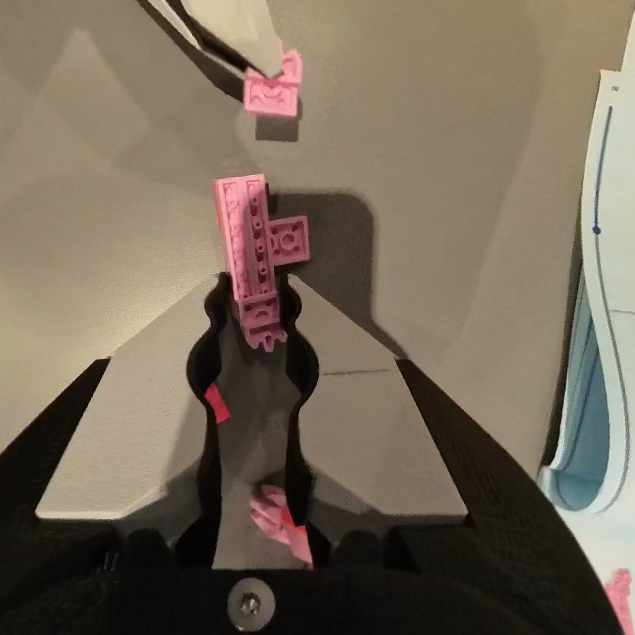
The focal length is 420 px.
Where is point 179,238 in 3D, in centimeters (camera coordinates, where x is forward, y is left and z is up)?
(15.1, 5.3, 3.0)

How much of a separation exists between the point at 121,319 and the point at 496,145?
0.158 meters

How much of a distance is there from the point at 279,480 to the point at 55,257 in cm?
12.0

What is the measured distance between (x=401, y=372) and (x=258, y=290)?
6.5 centimetres

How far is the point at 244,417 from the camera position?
6.15 inches

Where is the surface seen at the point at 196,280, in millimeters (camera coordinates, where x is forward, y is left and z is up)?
(152, 47, 14)

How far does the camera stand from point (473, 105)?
0.171 m

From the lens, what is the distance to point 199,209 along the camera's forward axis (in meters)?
0.152

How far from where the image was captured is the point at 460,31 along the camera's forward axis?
0.556 feet

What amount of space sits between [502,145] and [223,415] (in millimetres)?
148

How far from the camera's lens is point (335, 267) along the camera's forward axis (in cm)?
16.2

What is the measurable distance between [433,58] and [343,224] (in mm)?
72

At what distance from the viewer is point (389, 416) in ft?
0.275

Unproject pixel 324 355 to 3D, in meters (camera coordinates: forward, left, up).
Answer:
(0.097, -0.001, -0.009)

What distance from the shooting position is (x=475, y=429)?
84 millimetres

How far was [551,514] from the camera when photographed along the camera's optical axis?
0.070 metres

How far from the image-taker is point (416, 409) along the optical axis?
0.284ft
